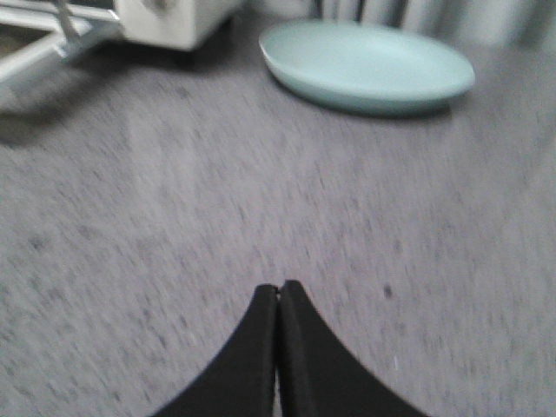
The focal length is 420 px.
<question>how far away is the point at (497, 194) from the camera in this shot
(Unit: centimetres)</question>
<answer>I'd estimate 27.6 centimeters.</answer>
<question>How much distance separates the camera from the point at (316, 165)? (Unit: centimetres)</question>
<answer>That's 28.4 centimeters.</answer>
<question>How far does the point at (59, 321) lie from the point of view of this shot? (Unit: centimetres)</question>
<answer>Roughly 17.0 centimeters from the viewpoint.</answer>
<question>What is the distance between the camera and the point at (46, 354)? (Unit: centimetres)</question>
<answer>It's about 15.8 centimeters away.</answer>
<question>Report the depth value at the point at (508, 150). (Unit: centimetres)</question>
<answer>Looks like 32.7 centimeters.</answer>
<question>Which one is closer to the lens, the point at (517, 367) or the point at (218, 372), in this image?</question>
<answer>the point at (218, 372)</answer>
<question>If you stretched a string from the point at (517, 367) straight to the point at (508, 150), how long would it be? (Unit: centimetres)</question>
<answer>I get 20.2 centimeters.</answer>
